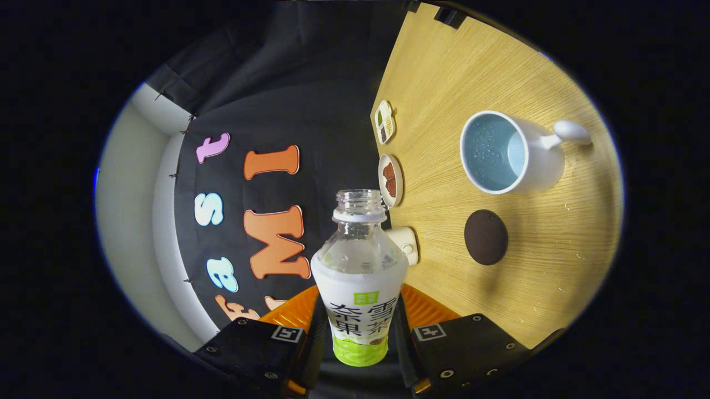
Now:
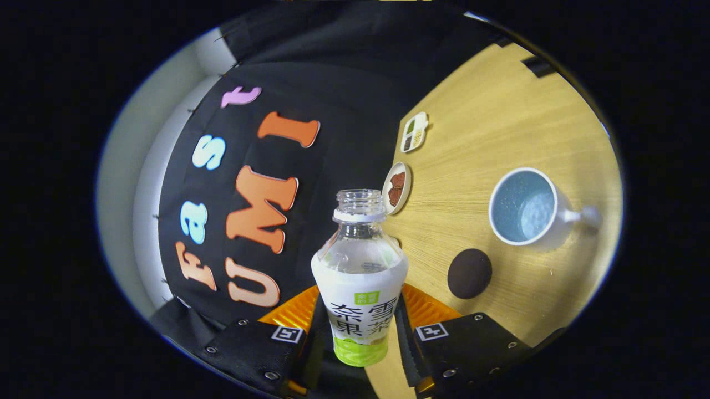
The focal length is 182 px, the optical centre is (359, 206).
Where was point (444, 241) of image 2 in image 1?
[449, 213]
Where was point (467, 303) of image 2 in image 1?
[496, 268]
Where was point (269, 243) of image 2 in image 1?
[296, 271]
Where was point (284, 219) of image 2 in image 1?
[301, 246]
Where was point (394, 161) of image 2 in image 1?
[380, 156]
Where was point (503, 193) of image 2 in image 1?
[471, 145]
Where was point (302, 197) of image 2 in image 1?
[309, 220]
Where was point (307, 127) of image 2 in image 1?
[287, 154]
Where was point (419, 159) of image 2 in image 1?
[398, 145]
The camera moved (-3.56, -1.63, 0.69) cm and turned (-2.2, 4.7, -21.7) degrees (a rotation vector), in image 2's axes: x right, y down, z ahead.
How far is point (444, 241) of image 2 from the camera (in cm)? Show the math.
Same point in image 1: (449, 213)
Lens distortion: too large to triangulate
Estimated depth ≈ 34.8 cm
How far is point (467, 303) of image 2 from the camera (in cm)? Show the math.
Same point in image 1: (496, 268)
Lens distortion: too large to triangulate
Estimated depth ≈ 21.6 cm
